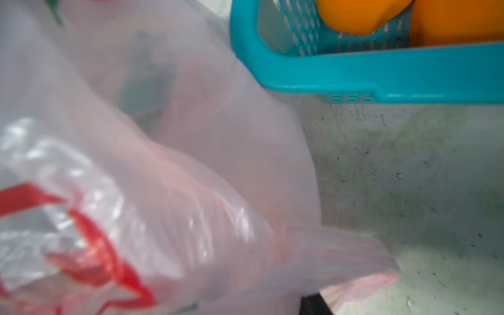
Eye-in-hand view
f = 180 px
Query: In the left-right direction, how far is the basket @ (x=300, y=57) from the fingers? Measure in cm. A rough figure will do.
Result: right 2
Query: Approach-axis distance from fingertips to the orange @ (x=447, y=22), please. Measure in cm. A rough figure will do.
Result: 6
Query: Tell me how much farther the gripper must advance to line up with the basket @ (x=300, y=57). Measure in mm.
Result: 21
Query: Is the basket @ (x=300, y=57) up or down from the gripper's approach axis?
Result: up
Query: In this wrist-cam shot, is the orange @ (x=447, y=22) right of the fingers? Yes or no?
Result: yes
